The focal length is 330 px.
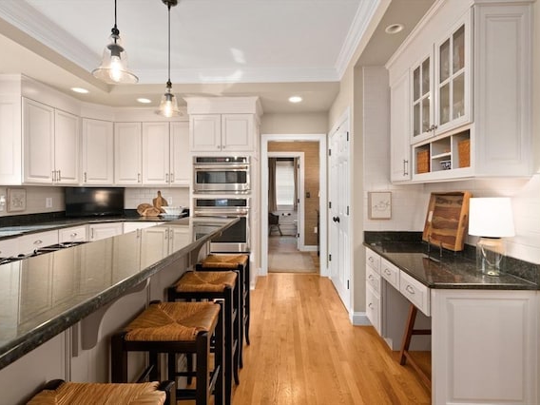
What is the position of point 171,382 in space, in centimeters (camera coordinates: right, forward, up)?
(-28, 93, -51)

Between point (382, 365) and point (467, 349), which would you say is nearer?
point (467, 349)

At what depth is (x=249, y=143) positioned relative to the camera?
407 cm

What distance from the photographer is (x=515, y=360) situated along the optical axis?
169 cm

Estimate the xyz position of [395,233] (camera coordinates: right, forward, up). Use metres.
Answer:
(1.18, 3.07, -0.29)

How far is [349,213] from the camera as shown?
3.30 meters

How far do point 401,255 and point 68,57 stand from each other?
11.8 feet

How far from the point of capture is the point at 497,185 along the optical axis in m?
1.98

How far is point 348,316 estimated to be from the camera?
11.2 feet

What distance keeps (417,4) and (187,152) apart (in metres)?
3.33

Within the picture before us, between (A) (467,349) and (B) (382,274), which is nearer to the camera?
(A) (467,349)

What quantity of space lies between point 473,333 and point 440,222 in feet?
3.21

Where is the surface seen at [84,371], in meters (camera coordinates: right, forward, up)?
(-0.63, 1.11, -0.57)

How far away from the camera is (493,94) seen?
1778mm

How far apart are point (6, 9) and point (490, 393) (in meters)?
4.05

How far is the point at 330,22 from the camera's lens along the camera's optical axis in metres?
2.81

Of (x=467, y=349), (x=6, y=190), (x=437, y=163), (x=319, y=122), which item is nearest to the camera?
(x=467, y=349)

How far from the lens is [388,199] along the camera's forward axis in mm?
3061

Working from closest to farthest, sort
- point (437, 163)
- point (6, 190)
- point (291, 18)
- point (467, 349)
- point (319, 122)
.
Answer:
point (467, 349) → point (437, 163) → point (291, 18) → point (6, 190) → point (319, 122)

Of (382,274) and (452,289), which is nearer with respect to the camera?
(452,289)

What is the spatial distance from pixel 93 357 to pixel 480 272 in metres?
2.03

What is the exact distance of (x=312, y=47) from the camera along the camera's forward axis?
326 cm

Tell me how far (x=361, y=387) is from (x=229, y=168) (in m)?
2.75
